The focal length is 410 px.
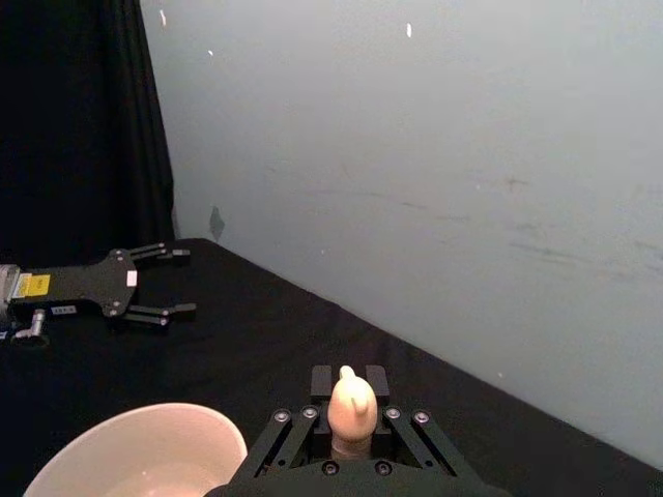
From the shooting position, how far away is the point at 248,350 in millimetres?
500

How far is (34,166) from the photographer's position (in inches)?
32.46

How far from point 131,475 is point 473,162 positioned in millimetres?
398

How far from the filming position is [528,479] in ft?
1.066

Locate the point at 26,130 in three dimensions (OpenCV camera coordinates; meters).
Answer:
(-0.601, -0.235, 0.802)

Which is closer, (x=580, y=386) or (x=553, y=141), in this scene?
(x=553, y=141)

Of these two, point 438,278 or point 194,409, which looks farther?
point 438,278

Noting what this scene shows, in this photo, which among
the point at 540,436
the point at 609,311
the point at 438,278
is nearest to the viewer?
the point at 609,311

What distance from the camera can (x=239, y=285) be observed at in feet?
2.218

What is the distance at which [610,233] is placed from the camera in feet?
1.077

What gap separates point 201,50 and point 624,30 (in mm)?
655

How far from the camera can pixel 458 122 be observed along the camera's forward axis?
40.3cm

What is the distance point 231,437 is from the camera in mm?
283

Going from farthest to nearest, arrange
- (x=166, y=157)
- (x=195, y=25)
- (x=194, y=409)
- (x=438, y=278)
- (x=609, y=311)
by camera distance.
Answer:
1. (x=166, y=157)
2. (x=195, y=25)
3. (x=438, y=278)
4. (x=609, y=311)
5. (x=194, y=409)

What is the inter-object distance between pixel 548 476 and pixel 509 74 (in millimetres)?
341

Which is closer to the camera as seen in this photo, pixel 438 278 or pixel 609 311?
pixel 609 311

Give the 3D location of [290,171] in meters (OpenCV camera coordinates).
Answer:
(-0.059, -0.119, 0.625)

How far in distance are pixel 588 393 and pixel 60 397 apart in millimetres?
523

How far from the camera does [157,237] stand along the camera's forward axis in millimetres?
993

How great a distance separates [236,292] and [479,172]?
414 mm

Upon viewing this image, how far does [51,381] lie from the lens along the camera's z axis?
0.446m

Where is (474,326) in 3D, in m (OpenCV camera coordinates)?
(0.160, 0.085, 0.446)
